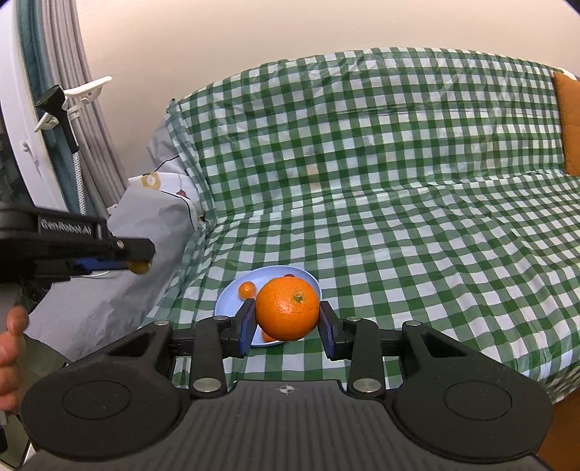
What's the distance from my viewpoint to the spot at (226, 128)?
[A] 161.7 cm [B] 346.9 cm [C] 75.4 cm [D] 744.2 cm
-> [C] 75.4 cm
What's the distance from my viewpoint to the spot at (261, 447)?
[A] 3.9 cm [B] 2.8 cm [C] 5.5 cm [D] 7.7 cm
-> [A] 3.9 cm
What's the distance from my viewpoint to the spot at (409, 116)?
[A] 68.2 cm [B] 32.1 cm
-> [A] 68.2 cm
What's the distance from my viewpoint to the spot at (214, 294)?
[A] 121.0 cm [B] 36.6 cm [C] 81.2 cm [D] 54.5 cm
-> [D] 54.5 cm
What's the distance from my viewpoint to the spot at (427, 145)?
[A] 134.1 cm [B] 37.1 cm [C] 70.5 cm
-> [C] 70.5 cm
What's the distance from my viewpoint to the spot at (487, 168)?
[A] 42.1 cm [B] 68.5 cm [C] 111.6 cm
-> [B] 68.5 cm
